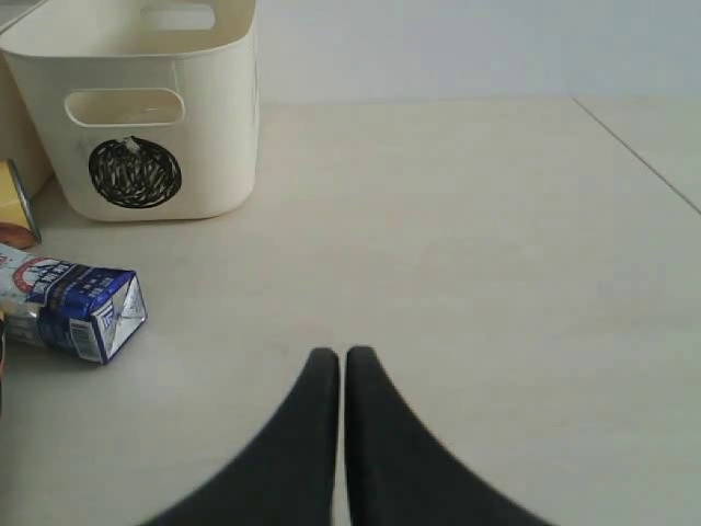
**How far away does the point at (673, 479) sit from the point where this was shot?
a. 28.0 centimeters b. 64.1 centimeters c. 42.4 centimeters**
a.

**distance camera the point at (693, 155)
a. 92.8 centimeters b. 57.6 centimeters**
b.

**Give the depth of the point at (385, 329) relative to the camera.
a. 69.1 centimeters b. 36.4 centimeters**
b.

